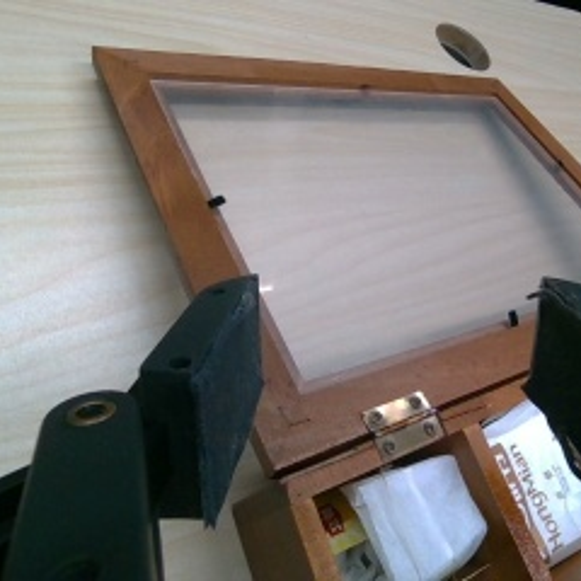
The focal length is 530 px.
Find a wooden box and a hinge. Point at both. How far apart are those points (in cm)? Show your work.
Wooden box: at (378, 187), depth ≈ 27.9 cm
Hinge: at (403, 424), depth ≈ 15.8 cm
Offset in the image plane ≈ 9.5 cm
Depth offset = 27.9 − 15.8 = 12.1 cm
Total distance = √(offset in the image plane² + depth offset²) = √(9.5² + 12.1²) = 15.4 cm
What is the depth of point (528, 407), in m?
0.198
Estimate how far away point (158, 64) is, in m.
0.231
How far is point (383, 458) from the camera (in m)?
0.149
